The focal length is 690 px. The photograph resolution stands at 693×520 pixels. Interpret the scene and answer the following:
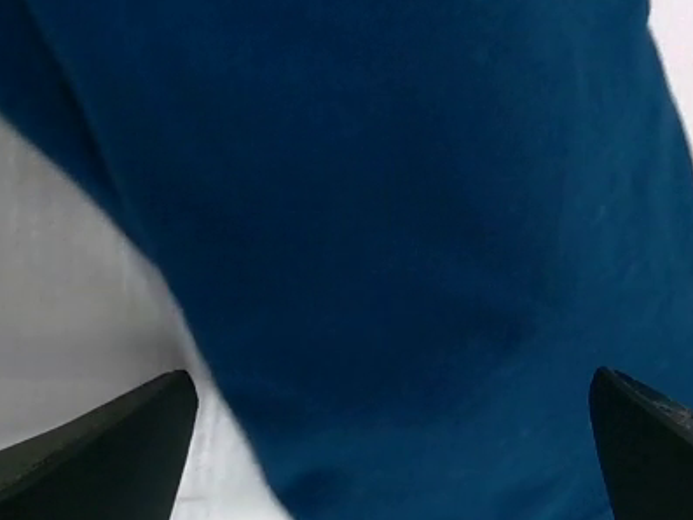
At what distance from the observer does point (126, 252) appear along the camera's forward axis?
14.1 centimetres

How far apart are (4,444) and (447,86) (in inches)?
4.85

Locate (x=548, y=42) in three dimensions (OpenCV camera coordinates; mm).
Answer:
(52, -55, 174)

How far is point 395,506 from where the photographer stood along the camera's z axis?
0.596 feet

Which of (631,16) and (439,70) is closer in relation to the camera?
(439,70)

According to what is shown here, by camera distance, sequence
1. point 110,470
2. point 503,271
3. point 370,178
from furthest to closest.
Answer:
point 503,271, point 370,178, point 110,470

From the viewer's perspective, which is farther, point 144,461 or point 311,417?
point 311,417

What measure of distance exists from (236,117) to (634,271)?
13.1 cm

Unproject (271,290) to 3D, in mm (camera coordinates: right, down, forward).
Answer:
(-17, 7, 155)

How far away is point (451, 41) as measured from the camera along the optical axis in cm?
16.1

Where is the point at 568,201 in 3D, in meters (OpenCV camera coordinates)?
(0.061, -0.016, 0.186)

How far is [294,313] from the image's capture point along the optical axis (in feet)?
0.52

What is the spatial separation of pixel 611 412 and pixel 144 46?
0.376 feet

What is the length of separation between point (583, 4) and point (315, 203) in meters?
0.09

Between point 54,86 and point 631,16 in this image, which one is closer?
point 54,86

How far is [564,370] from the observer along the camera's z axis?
0.20 m

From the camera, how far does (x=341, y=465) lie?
17.1cm

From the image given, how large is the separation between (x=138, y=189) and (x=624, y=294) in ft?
0.48

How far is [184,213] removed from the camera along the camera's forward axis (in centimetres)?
14.4

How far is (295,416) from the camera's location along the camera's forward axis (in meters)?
0.16

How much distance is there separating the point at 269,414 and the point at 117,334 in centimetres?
3.9

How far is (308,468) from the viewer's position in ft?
0.55

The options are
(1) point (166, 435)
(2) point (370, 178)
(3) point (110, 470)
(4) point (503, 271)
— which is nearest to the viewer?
(3) point (110, 470)
